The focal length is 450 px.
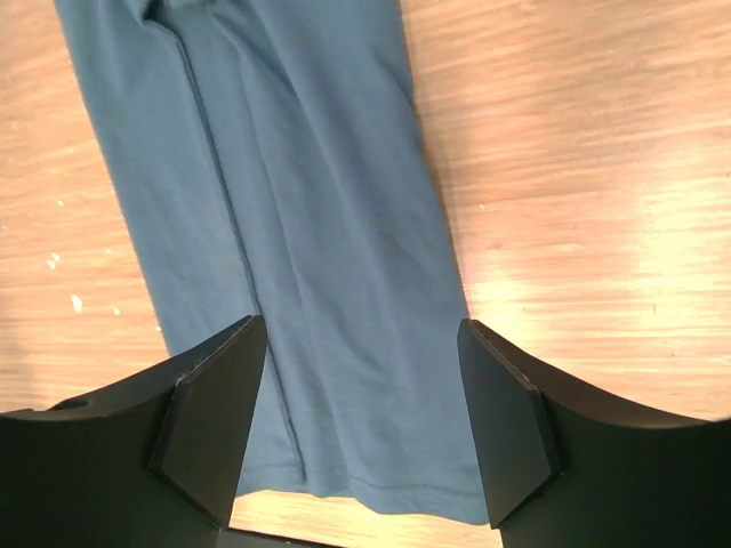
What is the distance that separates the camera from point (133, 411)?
0.222 ft

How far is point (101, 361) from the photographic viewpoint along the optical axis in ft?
1.351

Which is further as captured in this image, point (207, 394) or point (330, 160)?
point (330, 160)

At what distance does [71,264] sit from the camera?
392mm

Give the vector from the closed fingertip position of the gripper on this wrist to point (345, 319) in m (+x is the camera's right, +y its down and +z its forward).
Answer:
(-0.012, 0.013, 0.153)

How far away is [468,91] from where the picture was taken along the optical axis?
249 mm

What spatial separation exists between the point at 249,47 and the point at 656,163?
0.242 meters

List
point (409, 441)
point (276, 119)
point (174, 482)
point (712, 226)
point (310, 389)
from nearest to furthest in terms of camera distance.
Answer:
1. point (174, 482)
2. point (712, 226)
3. point (276, 119)
4. point (409, 441)
5. point (310, 389)

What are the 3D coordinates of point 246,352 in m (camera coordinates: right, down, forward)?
(-0.034, 0.022, 0.127)

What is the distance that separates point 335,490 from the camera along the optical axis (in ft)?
1.127

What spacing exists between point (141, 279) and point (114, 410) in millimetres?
336

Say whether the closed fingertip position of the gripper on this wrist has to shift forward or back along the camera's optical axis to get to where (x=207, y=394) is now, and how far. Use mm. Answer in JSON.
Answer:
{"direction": "back", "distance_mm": 52}

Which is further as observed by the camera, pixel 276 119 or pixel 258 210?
pixel 258 210

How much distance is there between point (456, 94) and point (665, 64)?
10.2 cm

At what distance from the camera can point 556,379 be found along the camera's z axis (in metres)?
0.091

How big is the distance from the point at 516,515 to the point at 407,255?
19.4cm

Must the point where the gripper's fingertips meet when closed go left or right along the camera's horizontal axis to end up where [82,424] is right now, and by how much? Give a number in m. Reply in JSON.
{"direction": "left", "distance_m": 0.033}

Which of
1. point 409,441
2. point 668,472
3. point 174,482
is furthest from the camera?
point 409,441

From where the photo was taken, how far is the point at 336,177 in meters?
0.275

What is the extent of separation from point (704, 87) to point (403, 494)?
29.7 cm

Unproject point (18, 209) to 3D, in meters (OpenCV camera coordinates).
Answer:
(-0.312, -0.057, 0.397)

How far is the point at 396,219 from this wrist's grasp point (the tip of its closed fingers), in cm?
13.5

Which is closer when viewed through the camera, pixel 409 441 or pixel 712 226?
pixel 712 226

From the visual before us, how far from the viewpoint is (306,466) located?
350 millimetres

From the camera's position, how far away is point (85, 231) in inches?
14.80

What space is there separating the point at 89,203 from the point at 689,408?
0.449 m

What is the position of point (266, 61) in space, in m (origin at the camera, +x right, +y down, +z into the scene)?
(-0.062, -0.131, 0.275)
